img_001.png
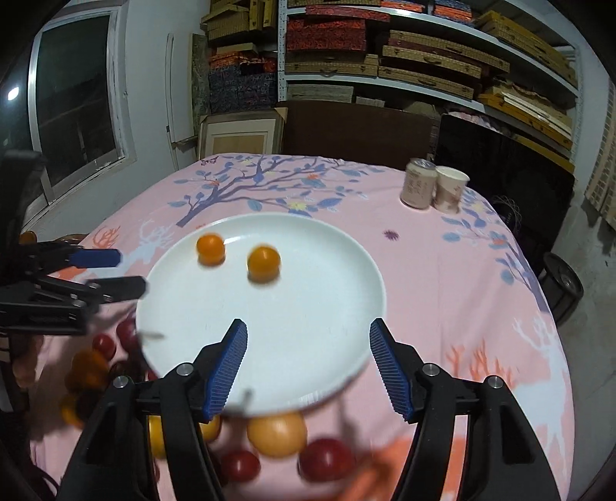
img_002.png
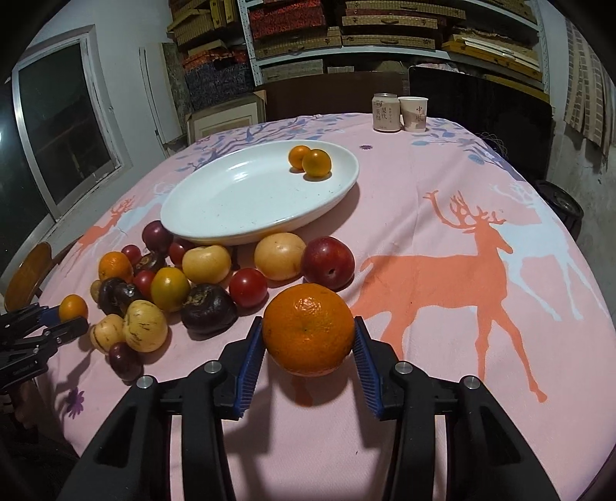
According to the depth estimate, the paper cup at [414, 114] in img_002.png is 41.6 centimetres from the camera.
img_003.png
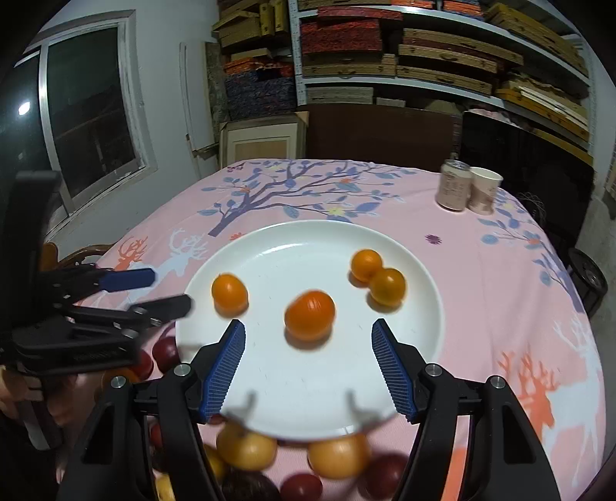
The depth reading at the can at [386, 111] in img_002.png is 42.4 centimetres.
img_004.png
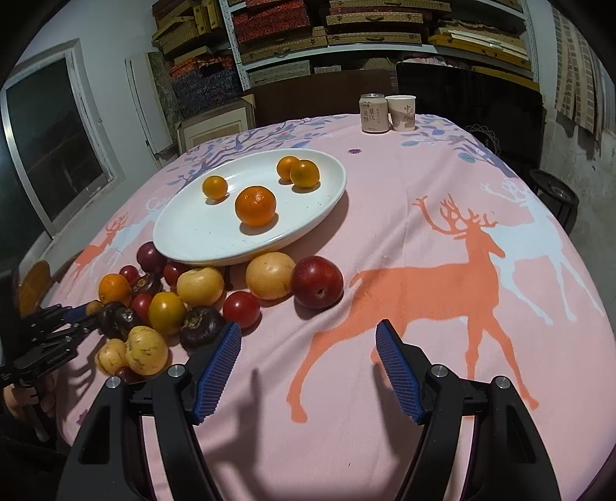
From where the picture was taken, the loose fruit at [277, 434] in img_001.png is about 12.9 centimetres away.
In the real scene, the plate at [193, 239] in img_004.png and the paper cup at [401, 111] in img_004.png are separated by 48.5 centimetres, point to point.
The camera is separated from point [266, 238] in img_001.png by 31.5 centimetres.
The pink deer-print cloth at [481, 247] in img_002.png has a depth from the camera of 18.0 centimetres.
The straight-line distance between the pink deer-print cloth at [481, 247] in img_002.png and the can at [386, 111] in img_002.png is 39.8 centimetres.
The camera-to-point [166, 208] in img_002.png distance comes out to 25.7 centimetres.
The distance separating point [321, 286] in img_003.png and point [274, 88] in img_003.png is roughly 152.3 centimetres.
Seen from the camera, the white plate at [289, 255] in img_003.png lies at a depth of 30.0 centimetres.
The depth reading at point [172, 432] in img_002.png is 9.5 centimetres.
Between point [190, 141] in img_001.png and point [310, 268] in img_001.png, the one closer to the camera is point [310, 268] in img_001.png.
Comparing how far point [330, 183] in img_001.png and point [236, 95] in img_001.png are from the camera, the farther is point [236, 95] in img_001.png.
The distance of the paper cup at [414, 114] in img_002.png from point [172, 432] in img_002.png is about 62.3 centimetres.
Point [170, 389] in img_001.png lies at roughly 6.0 centimetres from the camera.
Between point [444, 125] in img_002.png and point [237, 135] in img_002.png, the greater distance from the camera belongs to point [237, 135] in img_002.png.
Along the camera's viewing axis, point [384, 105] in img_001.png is 106.8 centimetres out.
